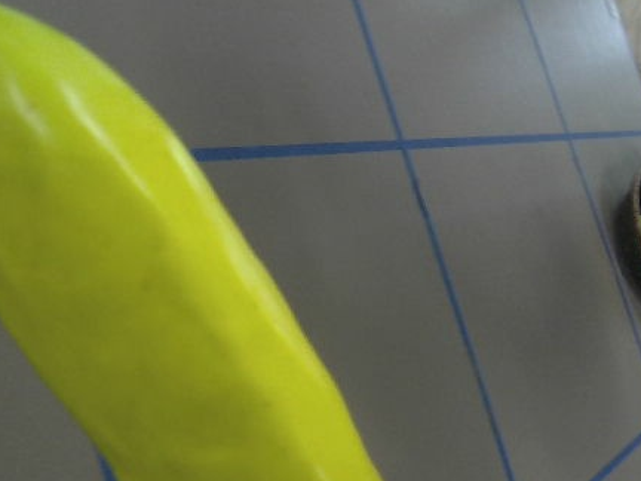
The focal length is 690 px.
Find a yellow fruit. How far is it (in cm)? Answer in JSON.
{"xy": [94, 233], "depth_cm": 11.9}
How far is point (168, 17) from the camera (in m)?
0.515
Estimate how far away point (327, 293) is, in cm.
55.8
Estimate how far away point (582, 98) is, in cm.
101.7
